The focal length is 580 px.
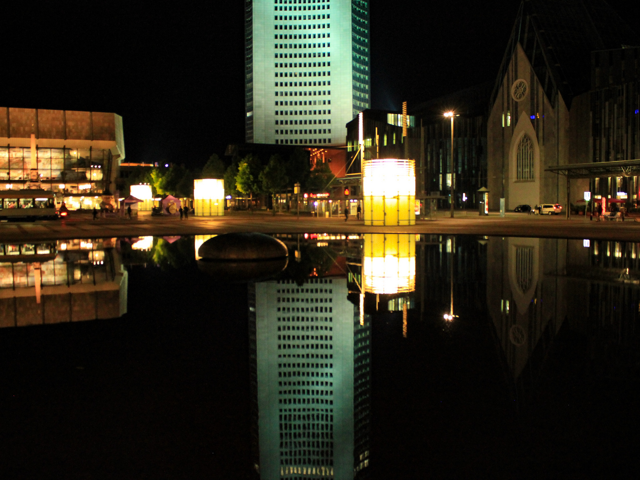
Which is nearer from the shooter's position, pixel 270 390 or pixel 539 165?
pixel 270 390

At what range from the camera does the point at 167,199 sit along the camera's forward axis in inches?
2705

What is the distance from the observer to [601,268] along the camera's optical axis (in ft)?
52.0

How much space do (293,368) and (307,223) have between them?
35.5 meters

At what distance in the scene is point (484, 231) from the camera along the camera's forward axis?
3093 centimetres

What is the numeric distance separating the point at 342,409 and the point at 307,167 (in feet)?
244

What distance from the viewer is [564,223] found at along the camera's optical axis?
4138 cm

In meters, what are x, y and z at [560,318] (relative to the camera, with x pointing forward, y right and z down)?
(9.12, 3.74, 1.21)

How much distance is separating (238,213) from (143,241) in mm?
46317

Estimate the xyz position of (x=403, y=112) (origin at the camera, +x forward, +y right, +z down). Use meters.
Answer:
(33.39, 4.79, -7.29)

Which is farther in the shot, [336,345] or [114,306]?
[114,306]

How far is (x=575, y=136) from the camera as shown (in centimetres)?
7875

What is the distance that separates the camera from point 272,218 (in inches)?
2106

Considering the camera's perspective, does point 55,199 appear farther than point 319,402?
Yes

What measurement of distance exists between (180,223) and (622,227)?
99.9ft

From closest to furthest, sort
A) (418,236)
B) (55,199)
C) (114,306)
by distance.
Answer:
(114,306)
(418,236)
(55,199)

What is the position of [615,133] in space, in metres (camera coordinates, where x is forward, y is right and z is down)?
(72.09, 36.34, -13.08)

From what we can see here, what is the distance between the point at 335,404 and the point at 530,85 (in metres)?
83.1

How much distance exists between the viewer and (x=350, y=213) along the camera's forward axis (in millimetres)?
58806

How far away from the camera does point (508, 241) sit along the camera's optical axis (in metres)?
25.1

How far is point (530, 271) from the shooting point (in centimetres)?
1479

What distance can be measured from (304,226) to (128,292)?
25.3 m

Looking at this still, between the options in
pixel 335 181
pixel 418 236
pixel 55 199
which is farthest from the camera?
pixel 55 199
